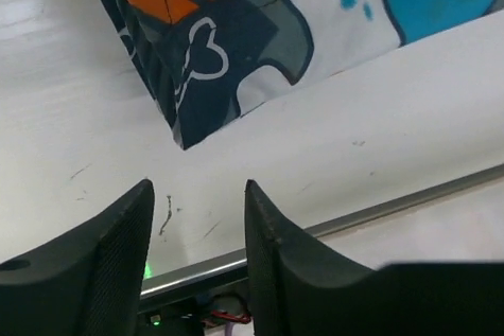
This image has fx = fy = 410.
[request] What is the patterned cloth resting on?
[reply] A white surface
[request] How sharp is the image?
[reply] Somewhat soft and slightly blurry
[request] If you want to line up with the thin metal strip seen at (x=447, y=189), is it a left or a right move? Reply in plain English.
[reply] I'd say right.
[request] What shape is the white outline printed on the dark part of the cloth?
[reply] It is a looping outline that looks like a heart.
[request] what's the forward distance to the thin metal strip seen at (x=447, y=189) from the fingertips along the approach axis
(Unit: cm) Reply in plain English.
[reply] Looks like 9.1 cm.
